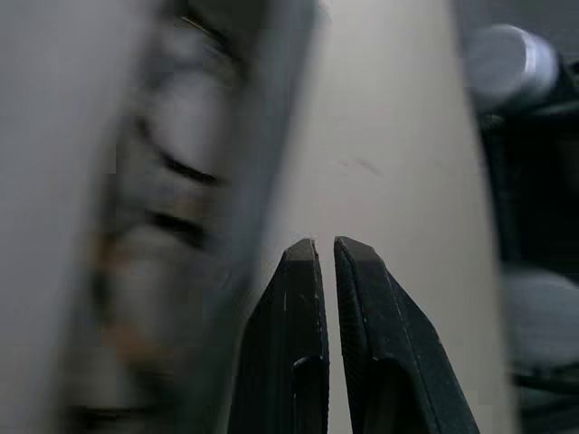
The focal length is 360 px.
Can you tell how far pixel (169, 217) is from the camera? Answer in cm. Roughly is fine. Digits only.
11
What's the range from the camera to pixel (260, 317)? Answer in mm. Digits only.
68
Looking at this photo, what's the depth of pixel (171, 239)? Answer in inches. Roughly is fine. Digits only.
4
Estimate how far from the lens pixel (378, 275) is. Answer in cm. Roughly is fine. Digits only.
7
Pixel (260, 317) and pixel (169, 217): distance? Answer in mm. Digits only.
58
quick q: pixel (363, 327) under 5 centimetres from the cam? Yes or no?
No
